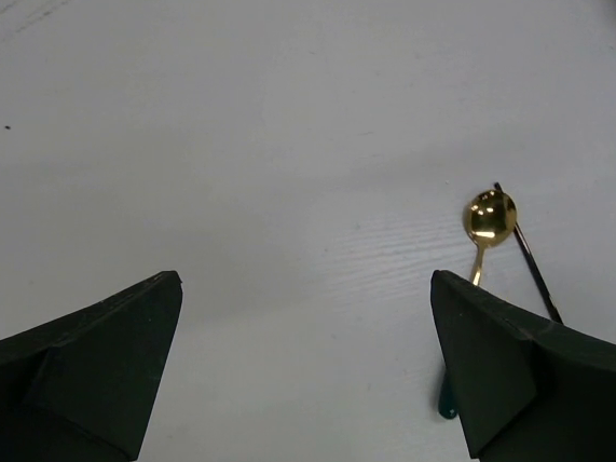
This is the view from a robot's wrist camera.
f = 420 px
Going from the bottom of the image toward the top, which do you get to later: the chopstick at 549,306 or the green-handled gold spoon at 490,217?

the green-handled gold spoon

Suppose the image is a map with north at the bottom. Is the green-handled gold spoon at 490,217 north of the chopstick at 549,306?

no

For someone behind the camera facing the same way, is the green-handled gold spoon at 490,217 on their left-hand side?

no

